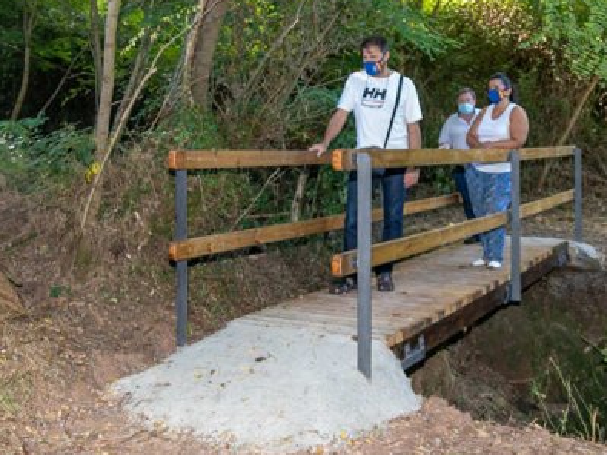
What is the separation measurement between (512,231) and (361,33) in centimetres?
224

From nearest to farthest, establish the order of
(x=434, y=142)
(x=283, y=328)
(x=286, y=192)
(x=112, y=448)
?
(x=112, y=448)
(x=283, y=328)
(x=286, y=192)
(x=434, y=142)

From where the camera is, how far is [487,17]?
14.0 meters

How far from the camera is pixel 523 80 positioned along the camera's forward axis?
552 inches

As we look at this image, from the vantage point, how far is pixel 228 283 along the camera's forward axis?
6791 mm

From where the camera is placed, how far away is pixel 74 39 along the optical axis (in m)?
11.4

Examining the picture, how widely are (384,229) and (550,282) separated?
3.66 metres

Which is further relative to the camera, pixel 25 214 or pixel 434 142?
pixel 434 142

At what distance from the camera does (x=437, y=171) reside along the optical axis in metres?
12.5

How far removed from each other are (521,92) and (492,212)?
7.33 m

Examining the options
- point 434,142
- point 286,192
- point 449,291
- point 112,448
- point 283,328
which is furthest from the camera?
point 434,142

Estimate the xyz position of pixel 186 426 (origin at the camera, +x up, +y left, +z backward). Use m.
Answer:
(-1.02, 0.60, -4.35)

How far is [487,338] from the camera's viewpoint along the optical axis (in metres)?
8.90

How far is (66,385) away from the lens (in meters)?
4.89

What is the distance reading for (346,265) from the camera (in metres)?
4.74

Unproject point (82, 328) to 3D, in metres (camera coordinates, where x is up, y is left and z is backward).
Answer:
(-0.67, 1.46, -5.62)

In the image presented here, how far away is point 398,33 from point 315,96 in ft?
5.73

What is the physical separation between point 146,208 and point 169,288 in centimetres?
63

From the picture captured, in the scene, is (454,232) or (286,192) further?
(286,192)

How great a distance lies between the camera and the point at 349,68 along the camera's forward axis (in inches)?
344

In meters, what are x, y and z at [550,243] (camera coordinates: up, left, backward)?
(-0.17, -2.60, -8.72)

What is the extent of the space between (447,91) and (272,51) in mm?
6819

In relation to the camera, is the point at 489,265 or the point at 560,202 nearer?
the point at 489,265
